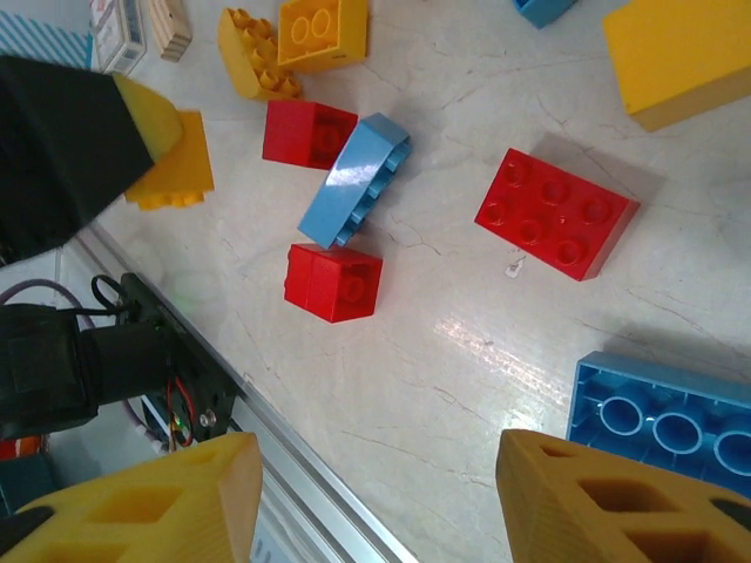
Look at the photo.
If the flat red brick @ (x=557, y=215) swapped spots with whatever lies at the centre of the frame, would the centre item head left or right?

right

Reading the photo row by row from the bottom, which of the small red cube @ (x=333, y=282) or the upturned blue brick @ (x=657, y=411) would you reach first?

the upturned blue brick

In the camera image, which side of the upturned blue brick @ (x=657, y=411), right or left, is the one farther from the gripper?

right

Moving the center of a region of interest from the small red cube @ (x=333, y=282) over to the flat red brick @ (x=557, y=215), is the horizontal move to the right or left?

right

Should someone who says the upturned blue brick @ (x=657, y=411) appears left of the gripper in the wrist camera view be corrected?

yes

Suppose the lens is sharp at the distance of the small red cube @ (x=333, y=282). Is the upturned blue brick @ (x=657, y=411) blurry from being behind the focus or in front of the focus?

in front of the focus

